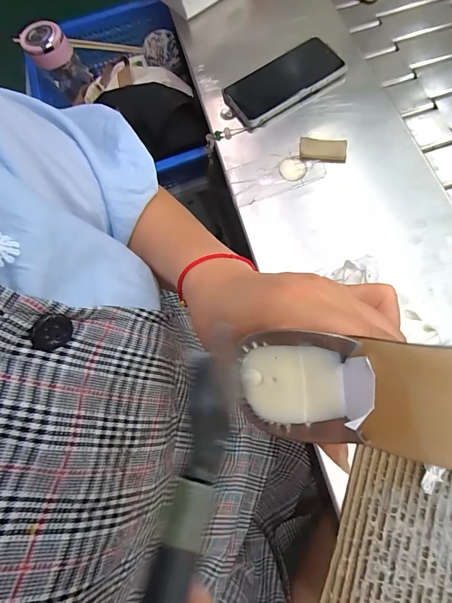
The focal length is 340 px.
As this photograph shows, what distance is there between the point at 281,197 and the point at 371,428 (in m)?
0.329

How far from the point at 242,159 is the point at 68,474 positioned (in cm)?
37.3

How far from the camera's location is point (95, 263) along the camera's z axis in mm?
229

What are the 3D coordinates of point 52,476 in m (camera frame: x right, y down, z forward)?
(-0.080, 0.082, 0.186)

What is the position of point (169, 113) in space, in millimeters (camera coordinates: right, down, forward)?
(-81, -291, 500)

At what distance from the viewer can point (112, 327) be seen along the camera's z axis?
8.47 inches

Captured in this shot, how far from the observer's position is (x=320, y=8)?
0.481 metres

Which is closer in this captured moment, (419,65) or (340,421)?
(340,421)

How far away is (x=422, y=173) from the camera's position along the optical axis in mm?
369

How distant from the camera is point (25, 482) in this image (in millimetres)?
182

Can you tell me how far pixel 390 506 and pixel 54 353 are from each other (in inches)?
11.99

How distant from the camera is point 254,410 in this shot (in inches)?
5.98

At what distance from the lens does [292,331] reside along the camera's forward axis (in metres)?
0.133

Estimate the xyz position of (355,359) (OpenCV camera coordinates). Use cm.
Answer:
(5.0, 2.1, 12.4)

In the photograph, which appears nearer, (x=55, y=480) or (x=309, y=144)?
(x=55, y=480)

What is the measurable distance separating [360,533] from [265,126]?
0.464m

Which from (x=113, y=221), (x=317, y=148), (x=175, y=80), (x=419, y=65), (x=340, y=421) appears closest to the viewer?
(x=340, y=421)

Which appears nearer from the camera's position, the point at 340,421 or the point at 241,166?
the point at 340,421

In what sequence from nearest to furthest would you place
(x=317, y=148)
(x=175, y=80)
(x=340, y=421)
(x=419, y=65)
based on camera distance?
(x=340, y=421) → (x=317, y=148) → (x=419, y=65) → (x=175, y=80)

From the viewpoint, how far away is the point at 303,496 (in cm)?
47.2

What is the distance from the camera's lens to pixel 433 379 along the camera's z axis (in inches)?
4.31

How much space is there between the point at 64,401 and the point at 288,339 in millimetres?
126

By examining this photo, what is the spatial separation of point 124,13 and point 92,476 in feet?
2.578
